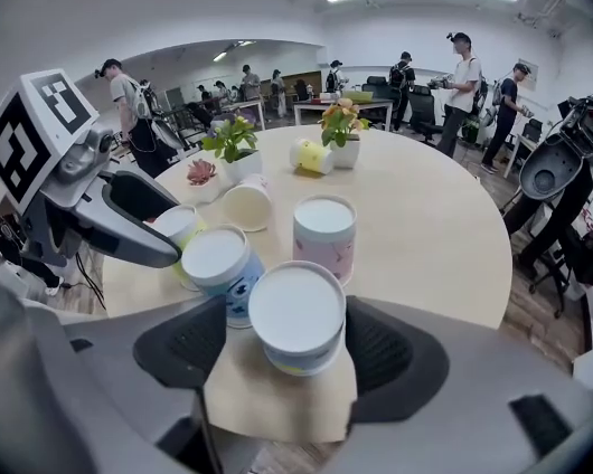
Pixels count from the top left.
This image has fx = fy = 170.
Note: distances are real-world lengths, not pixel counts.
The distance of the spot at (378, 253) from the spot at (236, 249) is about 6.9 inches.
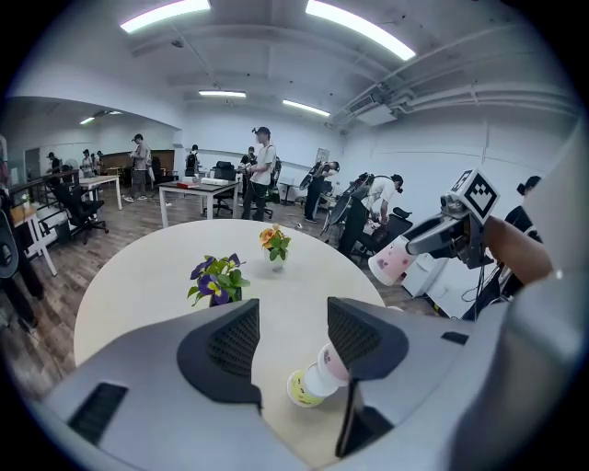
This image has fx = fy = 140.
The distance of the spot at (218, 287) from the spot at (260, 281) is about 8.4 inches.
